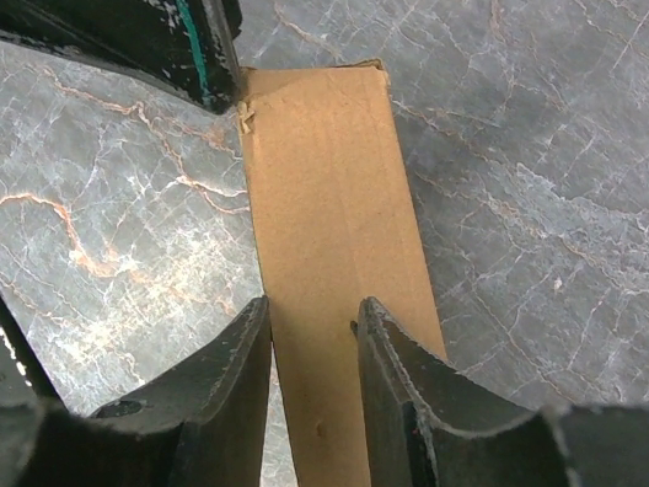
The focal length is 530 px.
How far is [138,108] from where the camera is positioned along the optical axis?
277mm

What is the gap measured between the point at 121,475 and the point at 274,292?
10.3cm

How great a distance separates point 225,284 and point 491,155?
0.14 metres

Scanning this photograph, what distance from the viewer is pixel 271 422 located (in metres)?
0.24

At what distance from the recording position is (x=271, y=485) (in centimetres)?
24.1

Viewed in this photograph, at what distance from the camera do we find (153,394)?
0.08 metres

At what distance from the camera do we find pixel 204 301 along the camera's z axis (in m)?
0.26

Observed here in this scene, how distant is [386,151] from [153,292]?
150 millimetres

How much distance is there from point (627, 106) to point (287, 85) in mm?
186

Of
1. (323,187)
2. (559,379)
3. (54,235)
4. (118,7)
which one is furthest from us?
(54,235)

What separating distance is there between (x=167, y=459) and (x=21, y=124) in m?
0.28

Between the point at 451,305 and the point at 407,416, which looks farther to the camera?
the point at 451,305

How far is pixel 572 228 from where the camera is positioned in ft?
0.82

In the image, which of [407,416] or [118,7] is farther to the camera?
[118,7]

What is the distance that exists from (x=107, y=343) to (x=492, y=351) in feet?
0.60

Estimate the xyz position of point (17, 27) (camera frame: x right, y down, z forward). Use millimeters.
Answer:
(-72, -51, 124)

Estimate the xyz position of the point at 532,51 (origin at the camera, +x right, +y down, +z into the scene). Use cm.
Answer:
(10.5, -9.7, 26.7)

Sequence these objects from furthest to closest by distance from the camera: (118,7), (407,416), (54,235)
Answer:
(54,235), (118,7), (407,416)

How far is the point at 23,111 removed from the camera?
11.08 inches

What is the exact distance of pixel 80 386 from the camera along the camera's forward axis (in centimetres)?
25.4

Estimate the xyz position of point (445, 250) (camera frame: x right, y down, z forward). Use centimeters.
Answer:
(5.8, 0.3, 25.3)

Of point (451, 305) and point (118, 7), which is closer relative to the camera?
point (118, 7)

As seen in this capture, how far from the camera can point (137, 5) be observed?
5.21 inches
